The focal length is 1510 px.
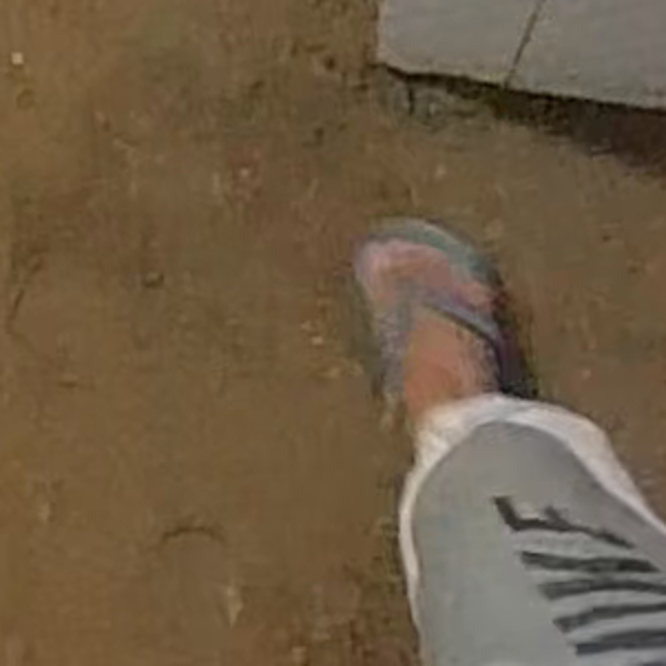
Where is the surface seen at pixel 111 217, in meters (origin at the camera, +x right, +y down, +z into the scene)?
(-0.197, -0.103, 1.334)

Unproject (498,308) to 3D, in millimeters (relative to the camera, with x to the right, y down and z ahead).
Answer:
(134, -20, 1248)

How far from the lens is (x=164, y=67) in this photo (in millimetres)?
1333

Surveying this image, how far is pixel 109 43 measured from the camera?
4.375 ft

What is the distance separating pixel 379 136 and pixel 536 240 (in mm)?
163

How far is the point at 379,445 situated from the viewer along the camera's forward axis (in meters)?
1.308

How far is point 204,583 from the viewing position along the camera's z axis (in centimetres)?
130.8

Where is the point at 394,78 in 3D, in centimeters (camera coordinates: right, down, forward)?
(5.4, -22.3, 133.2)

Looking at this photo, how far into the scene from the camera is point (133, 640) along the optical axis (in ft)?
4.279

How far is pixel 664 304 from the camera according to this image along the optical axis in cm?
132.2

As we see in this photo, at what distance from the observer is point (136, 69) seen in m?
1.332

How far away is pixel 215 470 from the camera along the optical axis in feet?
4.318

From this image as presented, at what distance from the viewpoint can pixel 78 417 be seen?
1324mm

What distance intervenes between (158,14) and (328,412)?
0.386 meters

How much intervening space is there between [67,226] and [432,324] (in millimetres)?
340
